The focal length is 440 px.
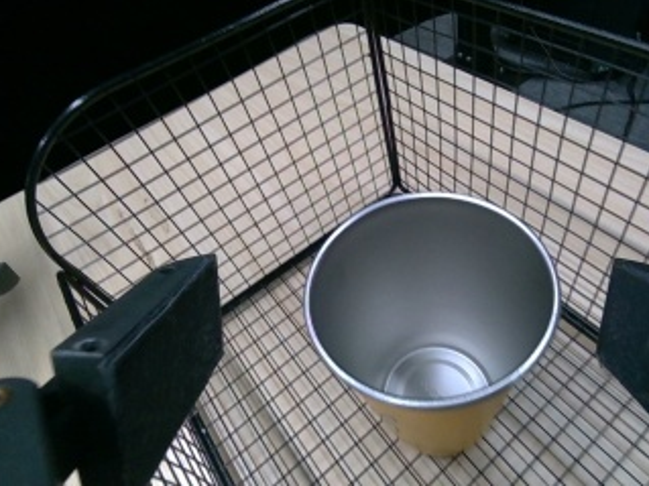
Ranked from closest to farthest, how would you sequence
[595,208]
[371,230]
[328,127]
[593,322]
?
[371,230] → [593,322] → [595,208] → [328,127]

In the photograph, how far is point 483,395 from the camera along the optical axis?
0.400 feet

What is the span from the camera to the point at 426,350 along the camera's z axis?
0.252 m

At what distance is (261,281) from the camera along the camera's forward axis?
0.313 meters

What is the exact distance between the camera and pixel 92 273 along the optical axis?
36.6cm

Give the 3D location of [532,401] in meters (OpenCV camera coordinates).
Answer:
(0.109, 0.084, 0.223)

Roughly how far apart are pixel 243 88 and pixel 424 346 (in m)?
0.366

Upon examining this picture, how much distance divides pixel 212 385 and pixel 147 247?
14.7 centimetres

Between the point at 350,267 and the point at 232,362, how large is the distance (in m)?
0.137

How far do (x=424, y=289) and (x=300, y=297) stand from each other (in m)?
0.107

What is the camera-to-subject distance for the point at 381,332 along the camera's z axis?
0.225 metres

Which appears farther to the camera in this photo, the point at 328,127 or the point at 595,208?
the point at 328,127

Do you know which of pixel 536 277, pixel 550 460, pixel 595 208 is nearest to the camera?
pixel 536 277

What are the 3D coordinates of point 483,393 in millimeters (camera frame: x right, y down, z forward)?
(45, 43, 122)

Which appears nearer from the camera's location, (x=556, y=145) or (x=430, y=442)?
(x=430, y=442)

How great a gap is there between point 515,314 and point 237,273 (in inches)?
8.18

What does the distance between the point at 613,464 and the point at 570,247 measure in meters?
0.131

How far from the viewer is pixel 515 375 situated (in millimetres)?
122

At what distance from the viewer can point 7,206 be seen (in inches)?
17.76

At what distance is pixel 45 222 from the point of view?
42.1cm

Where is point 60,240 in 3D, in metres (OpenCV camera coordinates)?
(-0.226, -0.002, 0.400)

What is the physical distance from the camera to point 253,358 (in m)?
0.282
